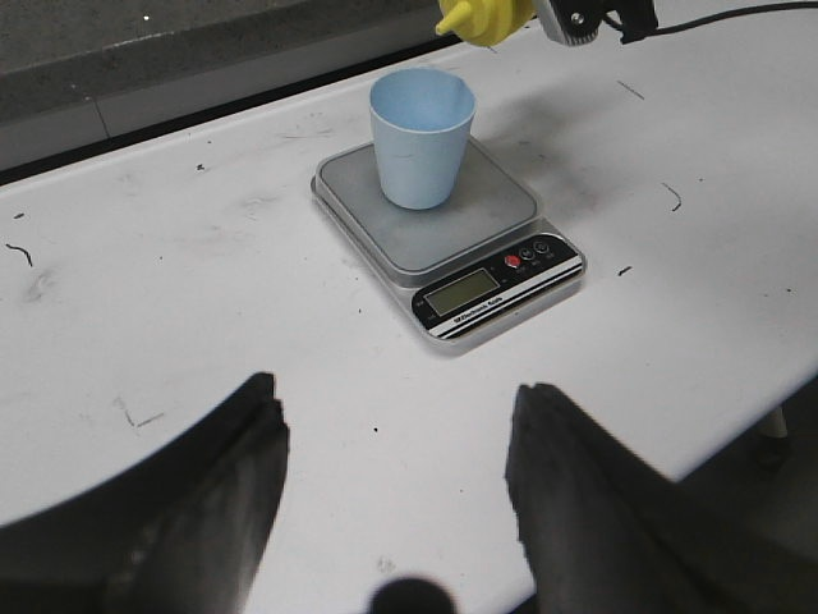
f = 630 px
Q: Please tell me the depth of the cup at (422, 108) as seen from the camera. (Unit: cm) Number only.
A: 46.6
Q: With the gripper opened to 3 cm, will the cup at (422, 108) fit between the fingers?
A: no
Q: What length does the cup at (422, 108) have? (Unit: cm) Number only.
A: 10.1
